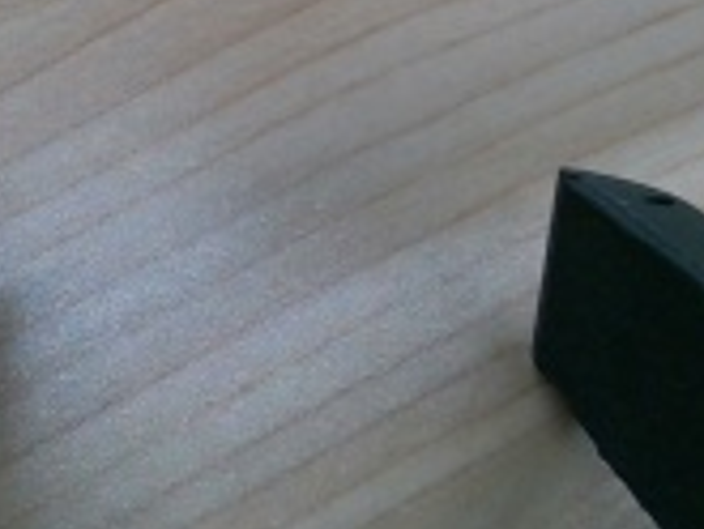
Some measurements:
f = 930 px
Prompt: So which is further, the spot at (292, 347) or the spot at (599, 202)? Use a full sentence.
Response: Checking the spot at (292, 347) against the spot at (599, 202), the farther from the camera turns out to be the spot at (292, 347).

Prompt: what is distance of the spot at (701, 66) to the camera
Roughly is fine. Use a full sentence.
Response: The depth of the spot at (701, 66) is 5 inches.

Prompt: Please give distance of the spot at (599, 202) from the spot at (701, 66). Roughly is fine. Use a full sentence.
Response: The distance of the spot at (599, 202) from the spot at (701, 66) is about 2 inches.

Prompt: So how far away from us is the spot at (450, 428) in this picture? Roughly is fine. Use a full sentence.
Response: The camera is separated from the spot at (450, 428) by 4 inches.

